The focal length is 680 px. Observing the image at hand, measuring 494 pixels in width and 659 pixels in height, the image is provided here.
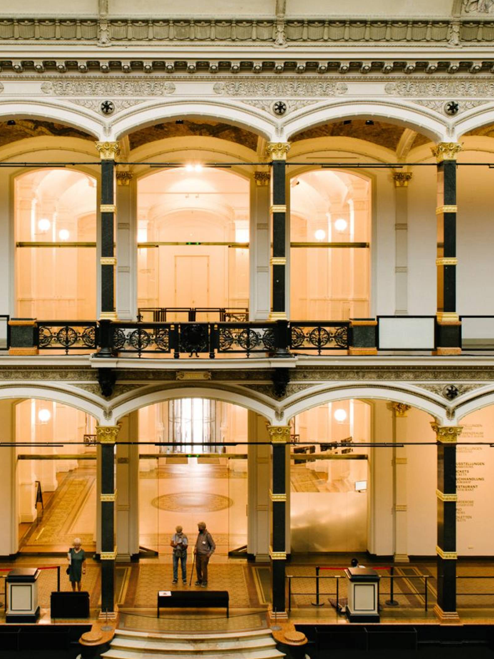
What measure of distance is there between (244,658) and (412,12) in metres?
12.3

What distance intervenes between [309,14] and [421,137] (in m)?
4.12

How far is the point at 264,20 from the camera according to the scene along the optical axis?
41.9 ft

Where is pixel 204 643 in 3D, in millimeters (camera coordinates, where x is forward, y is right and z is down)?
(12419, -783, 5572)

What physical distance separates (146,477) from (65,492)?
2.14 metres

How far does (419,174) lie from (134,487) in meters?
9.93

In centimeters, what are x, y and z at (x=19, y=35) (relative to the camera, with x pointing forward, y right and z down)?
(1250, -438, -569)

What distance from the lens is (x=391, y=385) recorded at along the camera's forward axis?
531 inches

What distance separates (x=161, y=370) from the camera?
42.2ft

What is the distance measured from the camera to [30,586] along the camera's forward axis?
41.4 feet

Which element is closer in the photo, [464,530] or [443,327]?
[443,327]

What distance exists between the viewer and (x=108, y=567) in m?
12.8

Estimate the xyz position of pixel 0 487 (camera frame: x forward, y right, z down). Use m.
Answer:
(15.51, -5.70, 3.64)

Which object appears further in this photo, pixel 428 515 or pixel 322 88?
pixel 428 515

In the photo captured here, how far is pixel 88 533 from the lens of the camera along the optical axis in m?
16.2

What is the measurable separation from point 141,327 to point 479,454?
877cm

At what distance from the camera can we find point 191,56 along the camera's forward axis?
12.7 metres

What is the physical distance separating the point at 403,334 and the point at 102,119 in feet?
27.5

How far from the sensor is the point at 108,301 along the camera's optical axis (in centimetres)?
1285

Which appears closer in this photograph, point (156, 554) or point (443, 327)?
point (443, 327)

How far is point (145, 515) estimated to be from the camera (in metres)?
16.2
